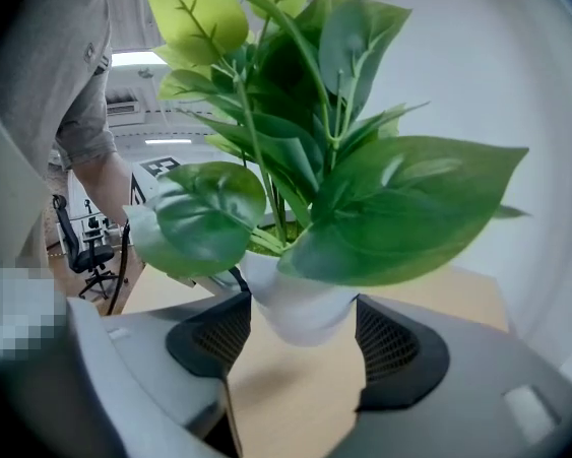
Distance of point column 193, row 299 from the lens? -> ~14.8 in
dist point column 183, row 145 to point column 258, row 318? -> ~178.9 in
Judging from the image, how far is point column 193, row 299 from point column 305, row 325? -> ~16.1 in
